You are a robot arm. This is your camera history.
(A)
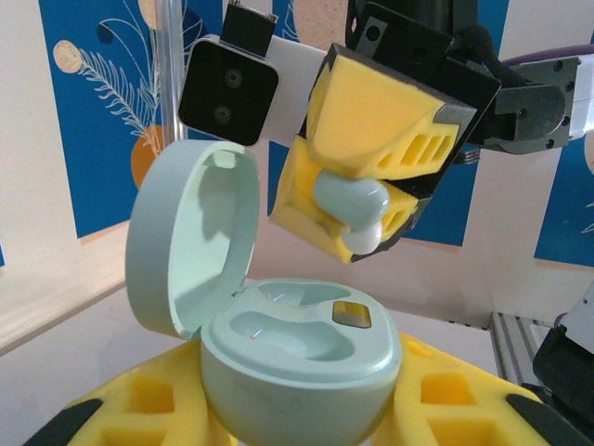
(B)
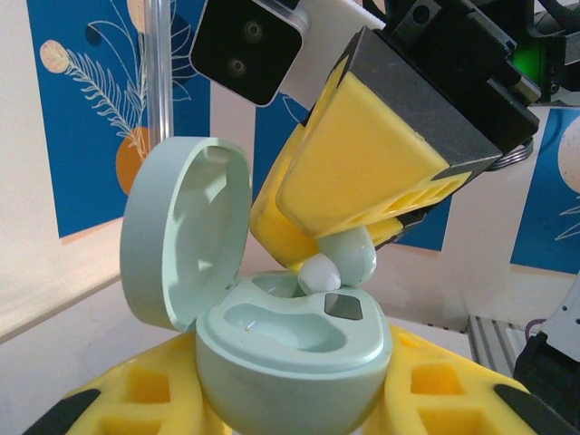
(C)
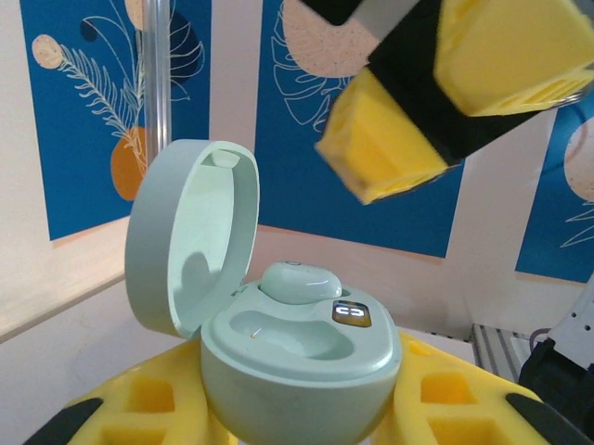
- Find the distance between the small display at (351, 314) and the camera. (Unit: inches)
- 3.4 inches
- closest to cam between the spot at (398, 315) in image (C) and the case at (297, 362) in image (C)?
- The case at (297, 362) in image (C)
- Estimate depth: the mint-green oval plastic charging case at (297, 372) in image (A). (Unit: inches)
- 2.7 inches
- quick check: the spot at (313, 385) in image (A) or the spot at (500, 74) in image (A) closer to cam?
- The spot at (313, 385) in image (A)
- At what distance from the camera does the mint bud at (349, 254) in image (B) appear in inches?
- 3.7 inches
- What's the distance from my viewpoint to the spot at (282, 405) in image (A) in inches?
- 2.7 inches
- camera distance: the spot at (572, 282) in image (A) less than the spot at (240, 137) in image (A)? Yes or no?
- No
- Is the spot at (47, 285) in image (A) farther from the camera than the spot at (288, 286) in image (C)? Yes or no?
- Yes
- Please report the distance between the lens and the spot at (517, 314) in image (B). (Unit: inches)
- 27.3 inches
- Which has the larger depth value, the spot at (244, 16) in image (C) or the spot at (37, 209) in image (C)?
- The spot at (244, 16) in image (C)
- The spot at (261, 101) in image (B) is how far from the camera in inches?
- 6.5 inches
